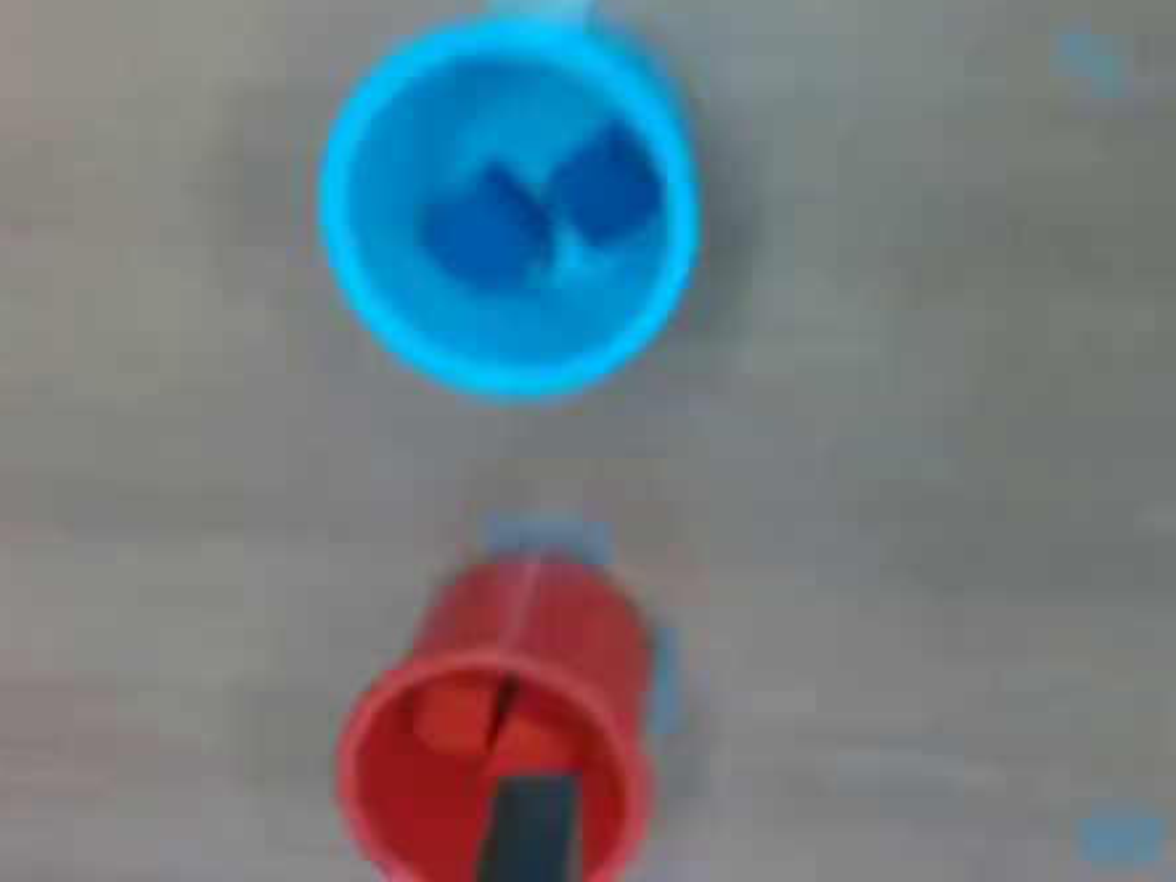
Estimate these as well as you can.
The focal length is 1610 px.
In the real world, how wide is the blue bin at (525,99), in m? 0.099 m
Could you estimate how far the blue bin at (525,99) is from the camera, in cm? 47.9 cm
